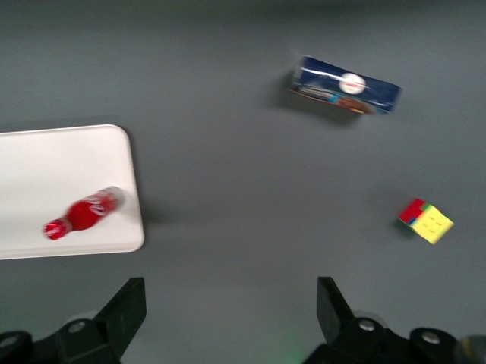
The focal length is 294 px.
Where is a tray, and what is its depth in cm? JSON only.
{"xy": [53, 166], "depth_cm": 59.2}
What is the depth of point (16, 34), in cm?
54.1
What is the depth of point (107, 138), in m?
0.578
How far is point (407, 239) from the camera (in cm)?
61.5
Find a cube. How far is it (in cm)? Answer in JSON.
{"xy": [426, 221], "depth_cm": 54.9}
